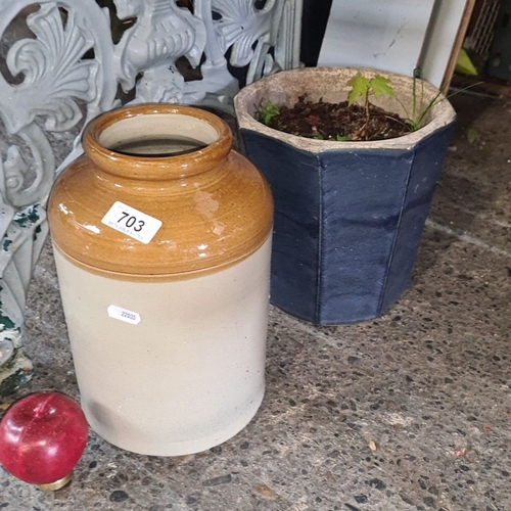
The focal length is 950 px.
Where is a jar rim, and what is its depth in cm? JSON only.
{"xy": [156, 160], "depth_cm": 83.3}
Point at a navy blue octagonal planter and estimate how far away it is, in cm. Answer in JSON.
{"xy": [343, 198], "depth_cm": 102.1}
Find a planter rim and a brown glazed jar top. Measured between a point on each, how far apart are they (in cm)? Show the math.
Planter rim: pixel (326, 145), depth: about 98.0 cm
Brown glazed jar top: pixel (165, 192), depth: about 84.7 cm
Difference in the image plane: about 16.5 cm
Depth difference = 98.0 - 84.7 = 13.3 cm
Distance = sqrt(difference in the image plane^2 + depth difference^2) = sqrt(16.5^2 + 13.3^2) = 21.2 cm
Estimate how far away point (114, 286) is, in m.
0.851
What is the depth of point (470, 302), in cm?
119.1
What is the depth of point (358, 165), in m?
0.994
